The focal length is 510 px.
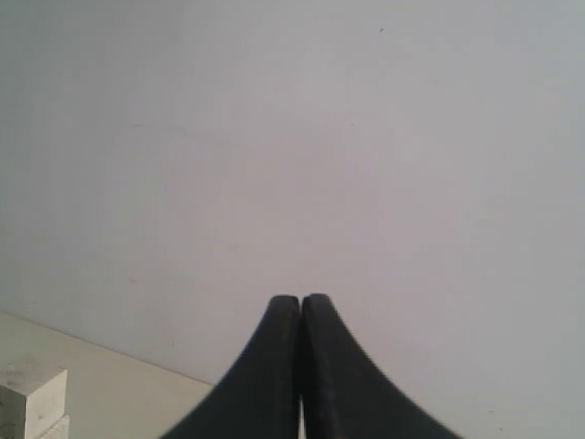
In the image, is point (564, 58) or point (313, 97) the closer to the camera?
point (564, 58)

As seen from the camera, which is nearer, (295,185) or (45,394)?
(45,394)

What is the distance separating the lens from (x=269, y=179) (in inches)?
26.85

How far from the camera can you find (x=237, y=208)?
2.321 feet

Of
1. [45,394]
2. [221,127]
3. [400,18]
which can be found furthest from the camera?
[221,127]

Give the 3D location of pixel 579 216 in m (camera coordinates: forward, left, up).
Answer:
(0.570, -0.317, 0.004)

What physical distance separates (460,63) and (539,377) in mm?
381

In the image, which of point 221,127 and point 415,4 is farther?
point 221,127

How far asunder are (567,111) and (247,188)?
0.394 meters

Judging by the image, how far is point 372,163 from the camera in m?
0.631

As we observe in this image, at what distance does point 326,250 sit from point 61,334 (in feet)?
1.567

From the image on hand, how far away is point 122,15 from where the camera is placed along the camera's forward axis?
701mm

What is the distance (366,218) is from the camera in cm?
65.0

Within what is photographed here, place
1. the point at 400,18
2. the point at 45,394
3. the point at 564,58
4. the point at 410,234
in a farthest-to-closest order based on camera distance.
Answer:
1. the point at 410,234
2. the point at 400,18
3. the point at 564,58
4. the point at 45,394

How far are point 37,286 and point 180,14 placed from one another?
0.508 metres

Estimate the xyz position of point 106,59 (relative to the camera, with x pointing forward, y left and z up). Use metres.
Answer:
(0.725, 0.266, 0.229)

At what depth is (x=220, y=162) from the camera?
27.58 inches

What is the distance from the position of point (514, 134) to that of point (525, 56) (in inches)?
3.32

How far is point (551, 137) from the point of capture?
0.561 meters

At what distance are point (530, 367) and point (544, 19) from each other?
1.309 feet

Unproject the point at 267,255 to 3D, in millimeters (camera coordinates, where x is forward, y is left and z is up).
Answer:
(708, 35, -50)

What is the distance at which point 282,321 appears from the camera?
102mm

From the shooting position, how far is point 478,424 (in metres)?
0.661
